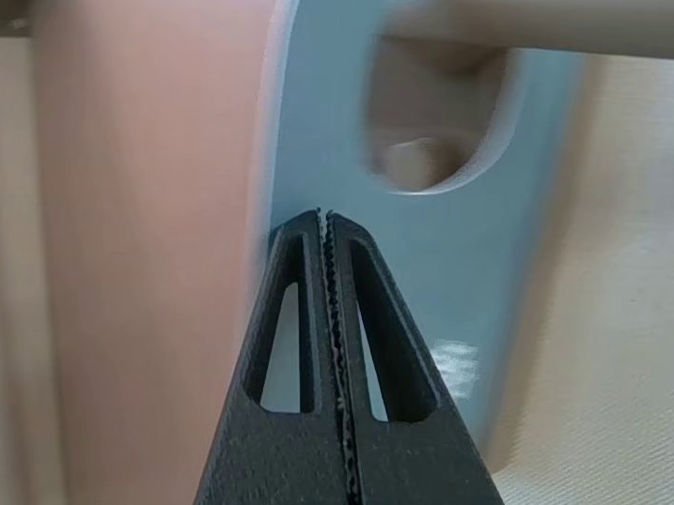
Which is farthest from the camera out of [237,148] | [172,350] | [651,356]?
[172,350]

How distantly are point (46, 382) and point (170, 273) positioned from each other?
0.745 ft

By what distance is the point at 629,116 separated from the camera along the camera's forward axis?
188 millimetres

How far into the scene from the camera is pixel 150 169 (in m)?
0.417

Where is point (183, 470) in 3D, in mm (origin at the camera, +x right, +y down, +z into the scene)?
(-126, 179, 480)

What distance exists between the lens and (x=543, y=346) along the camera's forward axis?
22.0 centimetres

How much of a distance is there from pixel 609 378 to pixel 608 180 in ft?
0.214

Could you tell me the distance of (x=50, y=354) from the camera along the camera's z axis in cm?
55.4

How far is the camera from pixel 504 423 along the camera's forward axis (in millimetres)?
234

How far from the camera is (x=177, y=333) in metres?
0.446

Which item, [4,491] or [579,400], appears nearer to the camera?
[579,400]

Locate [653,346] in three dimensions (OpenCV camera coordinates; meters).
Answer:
(0.097, 0.029, 0.200)

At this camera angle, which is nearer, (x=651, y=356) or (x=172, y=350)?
(x=651, y=356)

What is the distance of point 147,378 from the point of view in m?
0.484

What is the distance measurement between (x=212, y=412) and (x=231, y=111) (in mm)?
222

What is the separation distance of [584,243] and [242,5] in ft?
0.752

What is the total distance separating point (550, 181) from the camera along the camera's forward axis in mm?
202

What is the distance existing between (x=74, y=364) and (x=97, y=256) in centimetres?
13.2

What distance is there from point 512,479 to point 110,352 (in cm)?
38.0

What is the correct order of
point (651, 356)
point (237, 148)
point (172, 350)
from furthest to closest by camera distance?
point (172, 350) → point (237, 148) → point (651, 356)

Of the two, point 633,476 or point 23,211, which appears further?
point 23,211

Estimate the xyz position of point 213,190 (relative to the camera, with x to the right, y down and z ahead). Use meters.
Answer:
(-0.080, -0.040, 0.384)

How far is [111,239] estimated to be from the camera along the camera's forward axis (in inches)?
18.43
